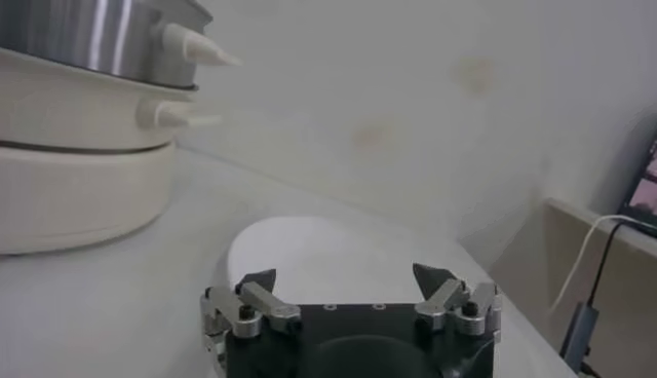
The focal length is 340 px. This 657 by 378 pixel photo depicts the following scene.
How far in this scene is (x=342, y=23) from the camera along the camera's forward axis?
0.611 metres

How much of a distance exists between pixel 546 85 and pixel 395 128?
11.83 inches

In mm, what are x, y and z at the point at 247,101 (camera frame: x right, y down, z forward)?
(-158, -178, 641)

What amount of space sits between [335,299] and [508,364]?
0.560 ft

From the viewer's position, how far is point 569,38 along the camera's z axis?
622 mm

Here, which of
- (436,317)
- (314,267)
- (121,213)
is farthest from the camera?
(314,267)

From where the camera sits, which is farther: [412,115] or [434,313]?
[412,115]

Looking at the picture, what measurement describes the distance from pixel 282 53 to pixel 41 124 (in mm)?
469

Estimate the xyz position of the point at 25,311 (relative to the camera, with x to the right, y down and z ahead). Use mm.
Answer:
(-197, 75, 216)

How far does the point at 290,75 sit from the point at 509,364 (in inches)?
21.86

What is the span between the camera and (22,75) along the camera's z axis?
205mm

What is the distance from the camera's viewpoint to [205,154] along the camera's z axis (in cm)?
66.2

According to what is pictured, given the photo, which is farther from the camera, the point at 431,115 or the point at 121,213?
the point at 431,115

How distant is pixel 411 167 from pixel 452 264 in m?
0.209

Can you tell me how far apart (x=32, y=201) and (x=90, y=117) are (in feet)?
0.232

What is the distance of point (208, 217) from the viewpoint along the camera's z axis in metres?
0.427

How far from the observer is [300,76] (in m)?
0.634

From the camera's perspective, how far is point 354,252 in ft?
1.507

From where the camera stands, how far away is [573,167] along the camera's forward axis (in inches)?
27.22

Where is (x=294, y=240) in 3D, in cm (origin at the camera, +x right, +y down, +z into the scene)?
(-4.5, 5.6, 41.4)

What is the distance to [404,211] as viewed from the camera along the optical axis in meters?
0.709

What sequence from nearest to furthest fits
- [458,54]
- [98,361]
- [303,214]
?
[98,361], [303,214], [458,54]

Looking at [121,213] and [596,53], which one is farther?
[596,53]
